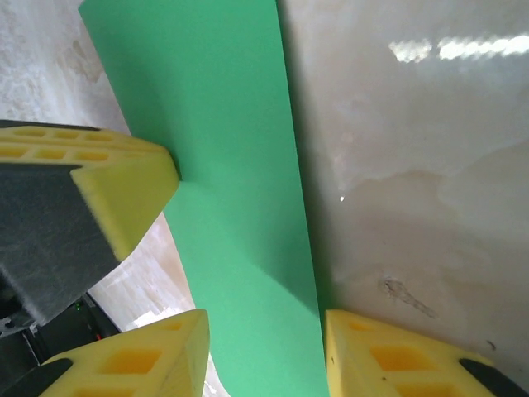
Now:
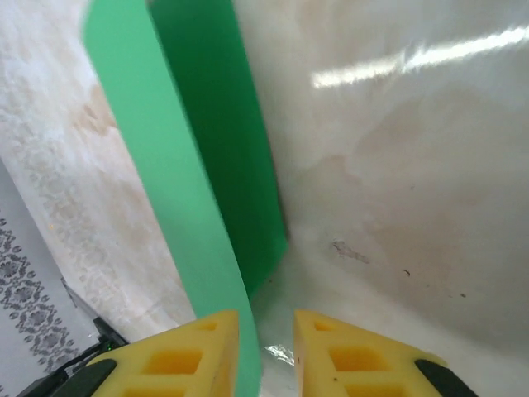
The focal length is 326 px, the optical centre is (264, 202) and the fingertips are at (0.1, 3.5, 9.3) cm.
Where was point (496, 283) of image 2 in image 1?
out of view
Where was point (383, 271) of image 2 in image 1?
[452, 333]
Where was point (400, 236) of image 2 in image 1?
[498, 299]
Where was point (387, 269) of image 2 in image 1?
[460, 332]
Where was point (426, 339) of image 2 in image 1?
out of view
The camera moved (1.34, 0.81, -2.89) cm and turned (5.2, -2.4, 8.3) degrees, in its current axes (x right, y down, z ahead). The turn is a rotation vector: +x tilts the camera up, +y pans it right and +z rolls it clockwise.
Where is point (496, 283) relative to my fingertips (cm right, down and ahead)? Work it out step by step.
Same point in image 1: out of view, so can't triangulate
Depth: about 7.4 cm
Right of the camera = (x - centre x) * depth / focal length = (496 - 264) * 7.4 / 326 = 5.3 cm
Down from the camera = (y - centre y) * depth / focal length = (283 - 202) * 7.4 / 326 = 1.8 cm
From the fingertips = (right, down, depth) - fingertips = (5.3, 1.8, 7.4) - (0.1, 3.5, 9.3) = (5.2, -1.7, -1.9) cm
Would the fingertips close on that exact spot? no
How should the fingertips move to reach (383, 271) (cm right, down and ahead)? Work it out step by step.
Same point in image 1: (452, 333)
Lens distortion: small
Corrected for the turn = (452, 333) rotated by (-5.2, 2.4, -8.3) degrees = (499, 341)
Shift in x = 499 - 383 = 116 px
Pixels from centre = 499 - 264 = 235 px
Depth = (focal length * move right - pixels from centre * move ahead) / shift = (326 * 1.34 - 235 * (-2.89)) / 116 = (436.84 - (-679.15)) / 116 = 1115.99 / 116 = 9.6 cm
Right of the camera = (x - centre x) * depth / focal length = (383 - 264) * 9.6 / 326 = 3.5 cm
Down from the camera = (y - centre y) * depth / focal length = (271 - 202) * 9.6 / 326 = 2.0 cm
From the fingertips = (right, down, depth) - fingertips = (3.5, 2.0, 9.6) - (0.1, 3.5, 9.3) = (3.4, -1.5, 0.3) cm
Would the fingertips close on that exact spot? maybe
